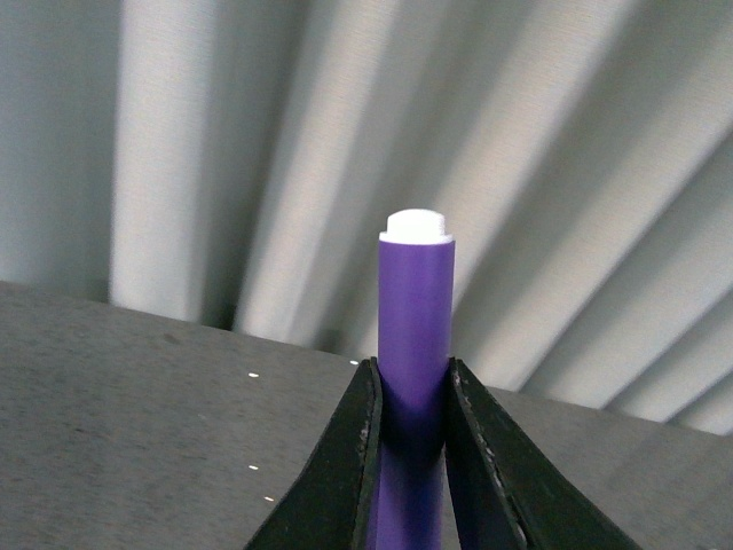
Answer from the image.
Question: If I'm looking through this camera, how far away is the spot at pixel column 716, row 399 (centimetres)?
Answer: 57.9 centimetres.

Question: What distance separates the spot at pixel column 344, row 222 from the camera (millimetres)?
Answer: 387 millimetres.

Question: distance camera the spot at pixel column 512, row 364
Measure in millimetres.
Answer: 484 millimetres.

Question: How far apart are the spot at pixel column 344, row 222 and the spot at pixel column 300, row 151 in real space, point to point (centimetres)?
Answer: 7.1 centimetres.

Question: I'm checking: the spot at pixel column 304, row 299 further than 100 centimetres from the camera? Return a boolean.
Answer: False

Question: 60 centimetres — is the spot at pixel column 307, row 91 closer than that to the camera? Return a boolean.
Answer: True

